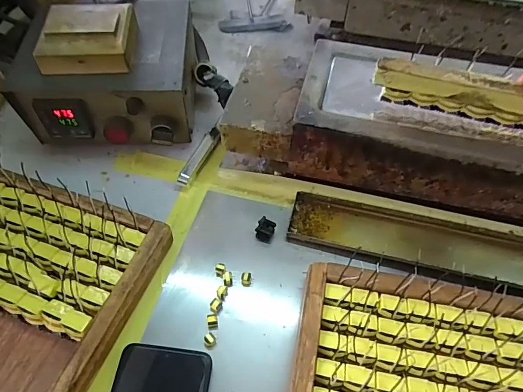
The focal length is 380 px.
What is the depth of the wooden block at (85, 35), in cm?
38.1
